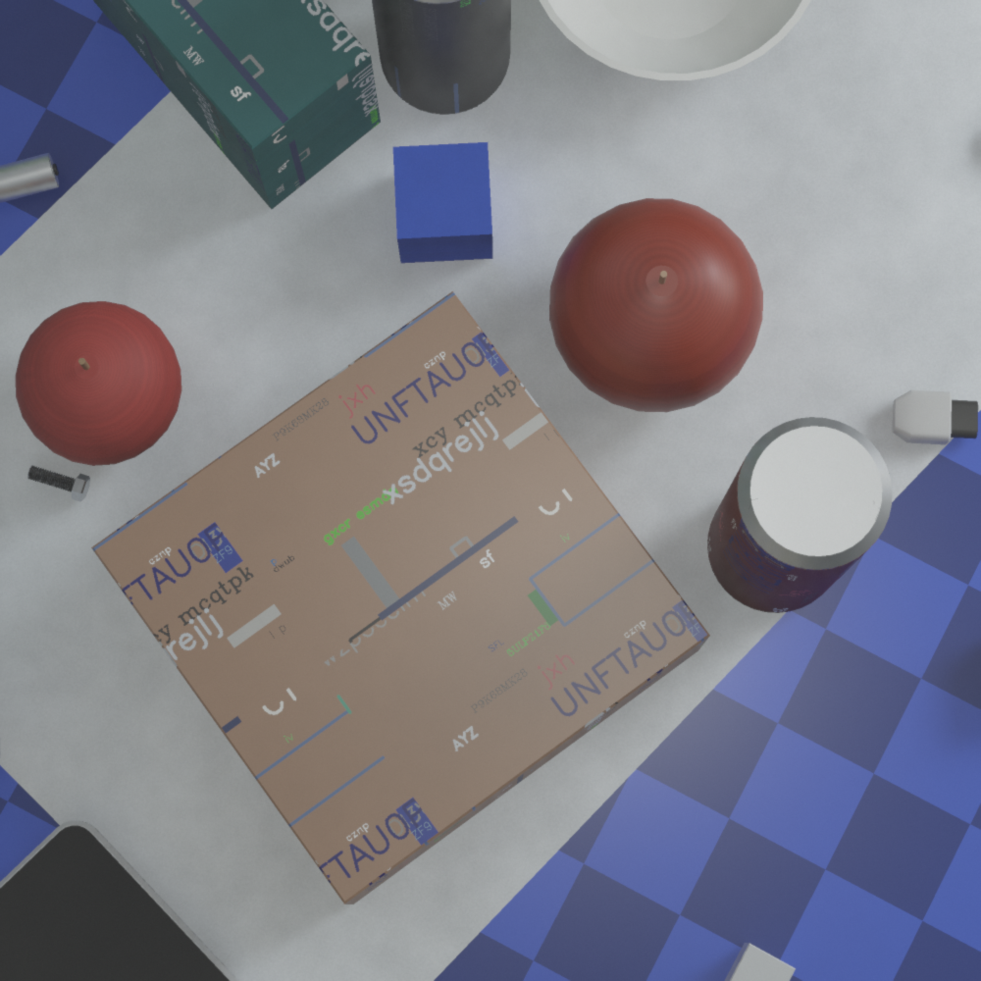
- For my depth test, please say which of the can at <799, 514> and the plug at <933, 417> is the farther object.
= plug
- Tell me if the spot at pixel <668, 433> is nearer to the camera than 50 centimeters.
= No
- Quick one: depth of the spot at pixel <376, 717> in cm?
= 91
- Tell me how far into the scene the block at <442, 202> sits, measured from the camera. [cm]
= 97
- What's the 3D distance the spot at pixel <668, 433> to the spot at pixel <376, 717> in cm?
= 17
- The box at <401, 597> is how far from the camera in cm?
= 92
- Report the depth value at the spot at pixel <509, 462>. [cm]
= 93
